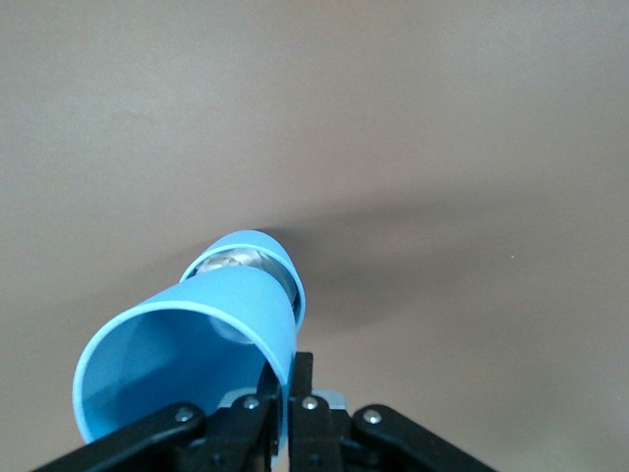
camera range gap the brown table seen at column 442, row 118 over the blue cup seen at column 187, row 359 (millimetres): 136
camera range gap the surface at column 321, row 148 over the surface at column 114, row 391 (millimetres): 178
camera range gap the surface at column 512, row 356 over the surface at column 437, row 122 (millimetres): 60
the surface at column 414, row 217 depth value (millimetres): 343
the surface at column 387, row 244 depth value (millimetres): 345
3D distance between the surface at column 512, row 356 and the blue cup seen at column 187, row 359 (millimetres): 336
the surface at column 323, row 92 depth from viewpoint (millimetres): 311
